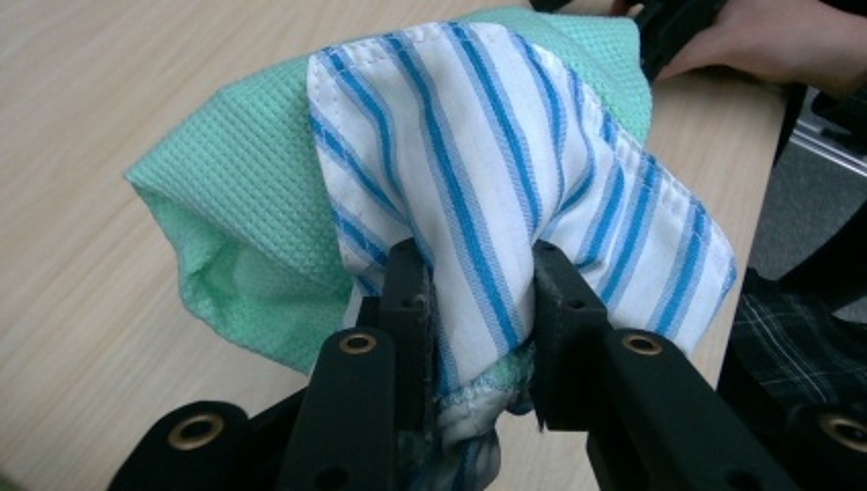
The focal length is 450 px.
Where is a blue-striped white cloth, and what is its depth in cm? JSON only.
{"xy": [479, 158], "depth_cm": 8.5}
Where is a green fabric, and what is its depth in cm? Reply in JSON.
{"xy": [227, 181], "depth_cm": 10.1}
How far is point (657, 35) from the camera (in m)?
0.281
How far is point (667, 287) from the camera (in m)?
0.097
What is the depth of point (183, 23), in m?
0.331
